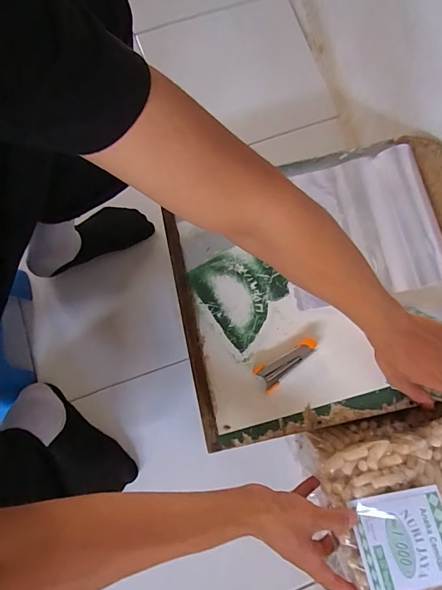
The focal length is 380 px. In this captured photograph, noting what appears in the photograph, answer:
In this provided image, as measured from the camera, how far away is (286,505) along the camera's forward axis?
38.9cm

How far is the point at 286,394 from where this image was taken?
497 mm

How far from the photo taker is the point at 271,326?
20.83 inches

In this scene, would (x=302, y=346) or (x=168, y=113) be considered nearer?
(x=168, y=113)

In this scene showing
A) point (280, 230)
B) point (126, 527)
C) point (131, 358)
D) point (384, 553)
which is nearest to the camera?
point (280, 230)

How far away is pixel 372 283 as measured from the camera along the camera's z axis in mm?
373

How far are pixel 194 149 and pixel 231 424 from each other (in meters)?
0.361

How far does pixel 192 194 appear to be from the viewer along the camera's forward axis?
10.19 inches

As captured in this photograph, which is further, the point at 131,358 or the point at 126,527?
the point at 131,358

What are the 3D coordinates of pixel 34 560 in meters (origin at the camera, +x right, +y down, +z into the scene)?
(-0.141, 0.201, 0.287)

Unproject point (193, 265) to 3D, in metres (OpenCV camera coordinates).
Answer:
(-0.041, -0.043, 0.562)

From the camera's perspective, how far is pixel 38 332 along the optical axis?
690mm

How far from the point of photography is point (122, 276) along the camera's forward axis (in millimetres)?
733

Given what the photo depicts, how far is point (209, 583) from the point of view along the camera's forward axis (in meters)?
0.589

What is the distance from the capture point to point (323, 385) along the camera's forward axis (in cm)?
49.7

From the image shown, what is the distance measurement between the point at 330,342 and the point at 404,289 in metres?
0.130

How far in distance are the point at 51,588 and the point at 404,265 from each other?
52.8cm

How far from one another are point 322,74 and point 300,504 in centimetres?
90.8

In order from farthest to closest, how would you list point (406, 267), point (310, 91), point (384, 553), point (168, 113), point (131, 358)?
point (310, 91), point (131, 358), point (406, 267), point (384, 553), point (168, 113)

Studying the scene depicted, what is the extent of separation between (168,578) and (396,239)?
0.632 m

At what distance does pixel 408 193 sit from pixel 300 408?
34.7cm

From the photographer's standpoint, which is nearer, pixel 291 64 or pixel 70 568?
pixel 70 568

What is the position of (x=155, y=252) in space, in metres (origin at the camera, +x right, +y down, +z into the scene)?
(-0.128, -0.081, 0.743)
